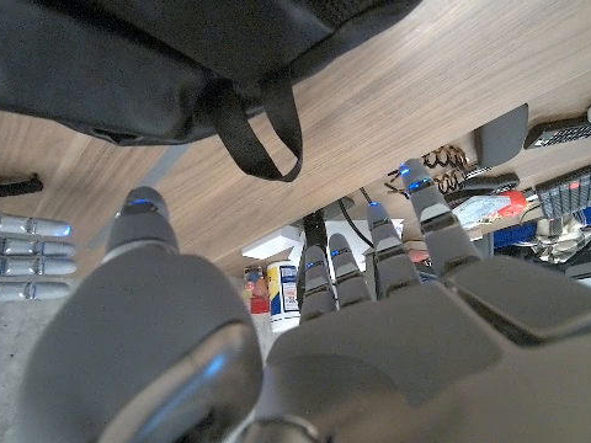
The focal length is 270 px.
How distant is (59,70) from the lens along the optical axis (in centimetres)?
15.3

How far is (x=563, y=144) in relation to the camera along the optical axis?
20.07 inches

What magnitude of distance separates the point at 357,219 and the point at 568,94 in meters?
0.412

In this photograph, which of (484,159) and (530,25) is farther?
(484,159)

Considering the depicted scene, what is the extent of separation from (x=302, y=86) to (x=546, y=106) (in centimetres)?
40.6

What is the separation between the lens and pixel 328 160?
0.387 m

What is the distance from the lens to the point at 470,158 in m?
0.512

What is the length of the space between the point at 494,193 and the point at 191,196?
2.137 ft

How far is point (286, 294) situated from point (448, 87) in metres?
0.750

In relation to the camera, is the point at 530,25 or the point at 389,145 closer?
the point at 530,25

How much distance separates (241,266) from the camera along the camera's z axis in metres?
0.923

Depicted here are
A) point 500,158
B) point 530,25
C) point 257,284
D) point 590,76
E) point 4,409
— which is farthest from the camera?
point 257,284

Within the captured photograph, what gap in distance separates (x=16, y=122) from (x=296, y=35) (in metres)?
0.299

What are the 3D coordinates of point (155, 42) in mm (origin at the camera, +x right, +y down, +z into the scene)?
(-84, -99, 172)

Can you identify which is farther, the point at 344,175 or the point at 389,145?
the point at 344,175

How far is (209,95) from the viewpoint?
20.9cm

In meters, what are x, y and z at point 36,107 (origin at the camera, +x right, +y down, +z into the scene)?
(-0.143, -0.057, 0.157)

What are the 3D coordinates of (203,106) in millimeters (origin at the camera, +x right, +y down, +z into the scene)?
(-70, -81, 216)

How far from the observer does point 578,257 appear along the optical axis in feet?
4.314

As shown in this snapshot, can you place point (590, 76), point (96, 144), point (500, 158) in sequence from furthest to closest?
point (500, 158), point (590, 76), point (96, 144)

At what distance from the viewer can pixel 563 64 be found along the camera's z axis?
11.30 inches

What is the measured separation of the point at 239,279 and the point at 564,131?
0.982 m

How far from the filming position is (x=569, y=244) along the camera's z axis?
1139mm
